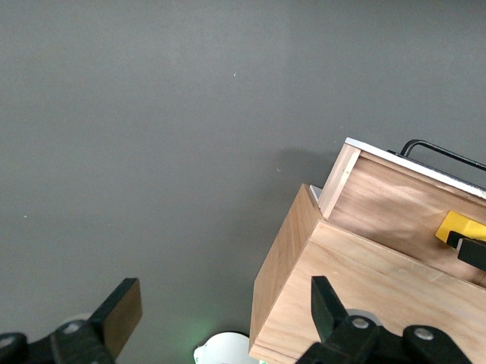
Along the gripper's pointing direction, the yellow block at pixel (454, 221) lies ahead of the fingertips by 28.7 centimetres.
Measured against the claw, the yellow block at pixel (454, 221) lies right.
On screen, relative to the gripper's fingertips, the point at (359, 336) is lower.
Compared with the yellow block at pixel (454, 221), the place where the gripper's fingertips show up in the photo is lower.
